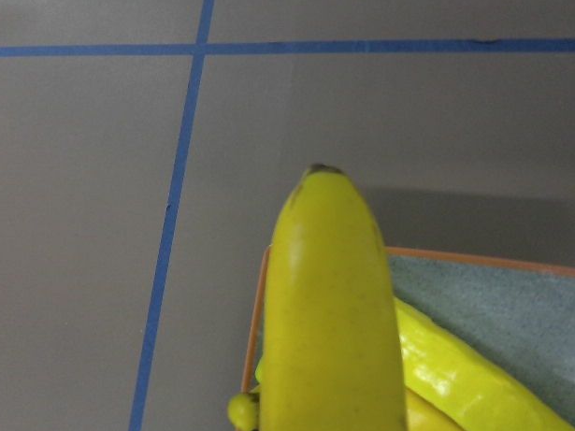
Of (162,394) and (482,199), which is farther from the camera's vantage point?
(162,394)

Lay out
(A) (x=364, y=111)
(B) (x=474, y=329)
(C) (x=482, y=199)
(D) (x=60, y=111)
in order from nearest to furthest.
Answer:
(B) (x=474, y=329), (C) (x=482, y=199), (A) (x=364, y=111), (D) (x=60, y=111)

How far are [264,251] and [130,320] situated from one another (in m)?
0.118

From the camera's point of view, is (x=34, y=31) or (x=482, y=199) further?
(x=34, y=31)

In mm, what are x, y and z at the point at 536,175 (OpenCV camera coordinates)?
(162, -26, 280)

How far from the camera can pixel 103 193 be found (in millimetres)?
361

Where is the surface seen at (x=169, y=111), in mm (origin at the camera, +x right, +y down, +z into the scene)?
(-97, -86, 359)

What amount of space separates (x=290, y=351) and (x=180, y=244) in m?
0.236

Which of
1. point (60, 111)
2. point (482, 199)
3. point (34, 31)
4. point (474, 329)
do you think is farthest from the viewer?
point (34, 31)

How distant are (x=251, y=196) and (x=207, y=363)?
0.126 m

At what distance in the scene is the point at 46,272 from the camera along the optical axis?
36.2 centimetres

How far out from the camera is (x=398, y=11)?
0.323 meters

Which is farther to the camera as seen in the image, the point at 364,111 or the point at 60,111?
the point at 60,111

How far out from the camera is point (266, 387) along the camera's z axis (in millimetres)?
120

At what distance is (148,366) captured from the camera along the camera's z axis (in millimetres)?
325

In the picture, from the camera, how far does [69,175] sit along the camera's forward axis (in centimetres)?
37.3

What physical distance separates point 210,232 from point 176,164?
0.212ft

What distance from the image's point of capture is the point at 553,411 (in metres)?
0.217

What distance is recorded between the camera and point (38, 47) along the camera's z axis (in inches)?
16.07

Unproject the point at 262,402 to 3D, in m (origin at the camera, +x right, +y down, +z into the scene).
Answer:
(-0.007, 0.052, 0.121)

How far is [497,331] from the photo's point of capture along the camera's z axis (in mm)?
228

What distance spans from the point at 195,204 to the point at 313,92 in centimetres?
12.5
